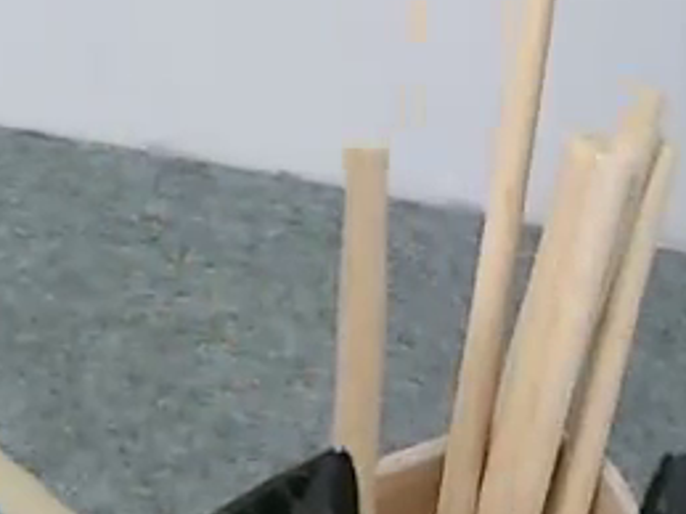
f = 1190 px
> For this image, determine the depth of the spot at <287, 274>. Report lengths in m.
Around 0.432 m.
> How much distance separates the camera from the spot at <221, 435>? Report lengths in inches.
Roughly 14.9 in from the viewpoint.
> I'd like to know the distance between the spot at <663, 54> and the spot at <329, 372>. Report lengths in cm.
Around 15.9 cm.
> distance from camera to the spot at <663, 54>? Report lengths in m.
Depth: 0.408 m.
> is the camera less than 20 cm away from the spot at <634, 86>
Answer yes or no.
No.
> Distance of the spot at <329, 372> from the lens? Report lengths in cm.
Somewhere near 39.8 cm.
